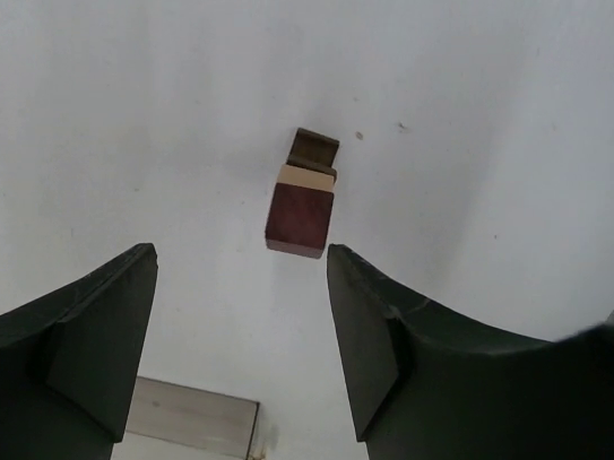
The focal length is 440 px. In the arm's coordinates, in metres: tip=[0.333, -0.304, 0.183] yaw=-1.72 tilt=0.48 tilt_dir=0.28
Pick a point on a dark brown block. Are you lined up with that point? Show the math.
Dark brown block: at (299, 220)
Going straight down, the gripper lands at: (299, 121)
Gap right in the picture ≈ 0.013 m
Gap up in the picture ≈ -0.024 m
Picture right, in the arm's axes = (cos(yaw), sin(yaw)) = (cos(-1.72), sin(-1.72)) = (-0.149, -0.989)
Picture up, in the arm's axes = (-sin(yaw), cos(yaw)) = (0.989, -0.149)
Move = gap right · picture right + gap up · picture up = 0.013 · (-0.149, -0.989) + (-0.024) · (0.989, -0.149) = (-0.026, -0.009) m
Goal = tip + move = (0.333, -0.304) + (-0.026, -0.009) = (0.307, -0.313) m
Distance to move = √((-0.026)² + (-0.009)²) = 0.028 m
Lined up (within 0.02 m)? 0.028 ≥ 0.02, so no
